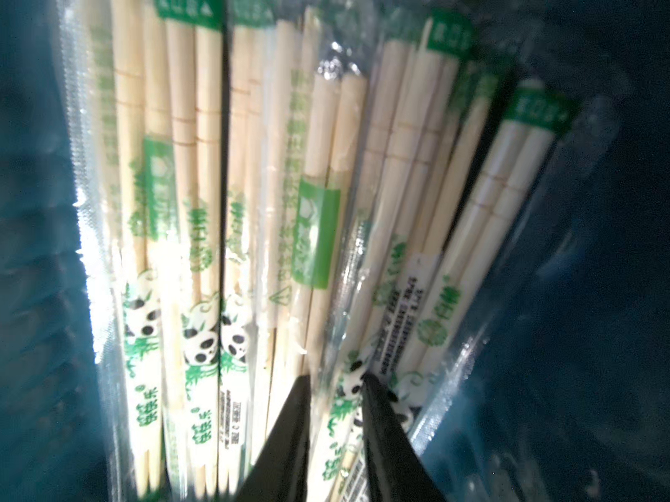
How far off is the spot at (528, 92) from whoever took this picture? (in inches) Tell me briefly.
Depth: 2.5 inches.
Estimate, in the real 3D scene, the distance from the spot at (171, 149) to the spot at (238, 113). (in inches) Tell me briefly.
Estimated: 0.8 inches.
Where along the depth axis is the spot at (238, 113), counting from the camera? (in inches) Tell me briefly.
About 2.8 inches.
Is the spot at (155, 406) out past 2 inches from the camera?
yes
